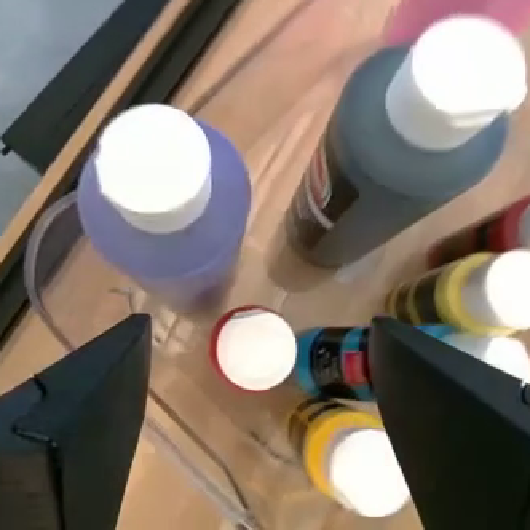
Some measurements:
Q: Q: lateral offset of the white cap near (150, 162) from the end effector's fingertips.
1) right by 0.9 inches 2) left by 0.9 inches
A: 2
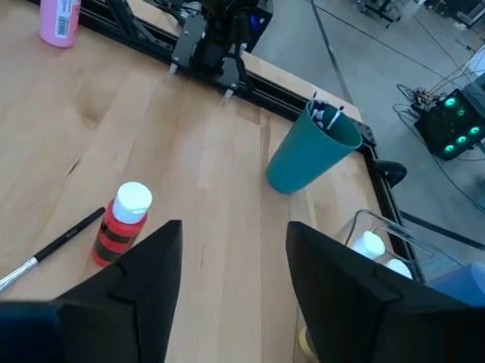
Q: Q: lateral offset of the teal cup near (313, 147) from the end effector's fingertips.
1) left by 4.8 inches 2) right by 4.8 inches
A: 2
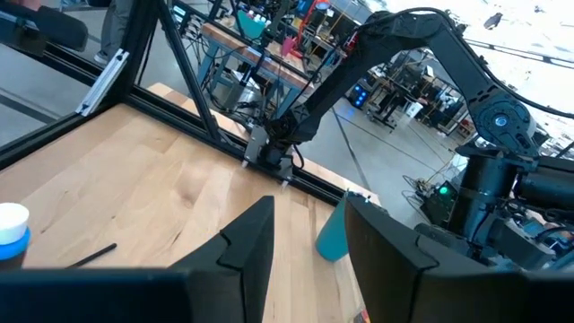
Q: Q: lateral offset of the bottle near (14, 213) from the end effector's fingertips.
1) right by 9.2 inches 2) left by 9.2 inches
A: 2
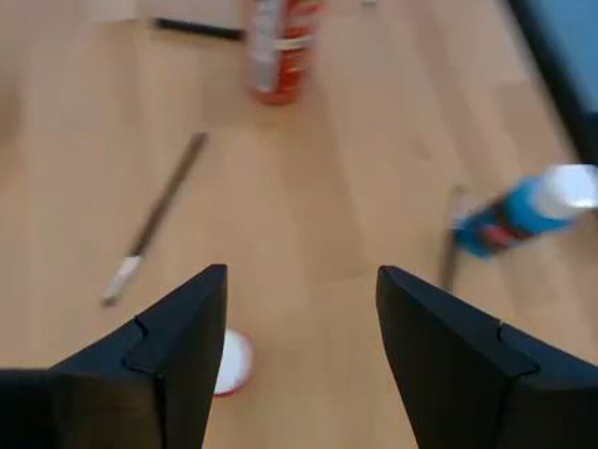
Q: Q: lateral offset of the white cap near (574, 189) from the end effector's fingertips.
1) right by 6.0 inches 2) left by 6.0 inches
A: 1
